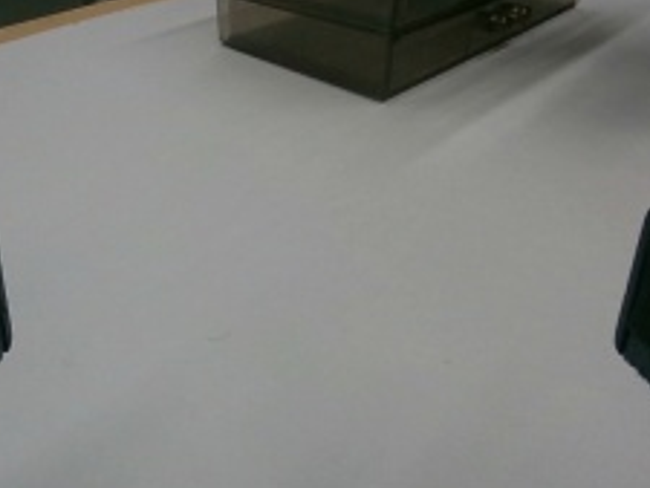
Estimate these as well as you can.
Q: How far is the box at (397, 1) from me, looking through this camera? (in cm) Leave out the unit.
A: 30.9
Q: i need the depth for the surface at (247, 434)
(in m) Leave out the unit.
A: 0.167
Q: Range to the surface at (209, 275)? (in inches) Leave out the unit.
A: 8.7
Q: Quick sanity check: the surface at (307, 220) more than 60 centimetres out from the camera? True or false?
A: False.
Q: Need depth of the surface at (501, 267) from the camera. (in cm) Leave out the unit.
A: 23.0
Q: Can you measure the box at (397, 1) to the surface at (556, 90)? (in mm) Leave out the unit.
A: 111
